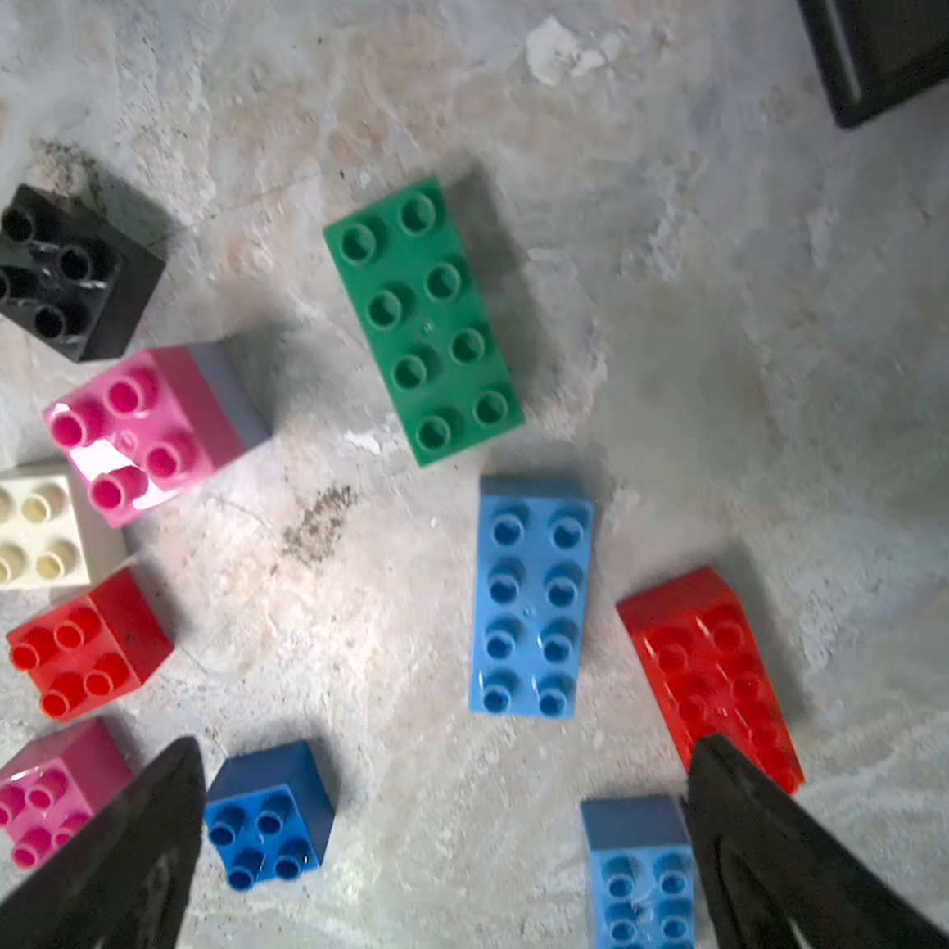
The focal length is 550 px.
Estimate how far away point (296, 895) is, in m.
0.206
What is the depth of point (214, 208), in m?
0.155
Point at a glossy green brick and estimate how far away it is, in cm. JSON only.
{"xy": [396, 247], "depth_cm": 13.8}
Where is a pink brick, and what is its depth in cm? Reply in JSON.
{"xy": [69, 773], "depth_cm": 17.4}
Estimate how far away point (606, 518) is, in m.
0.170
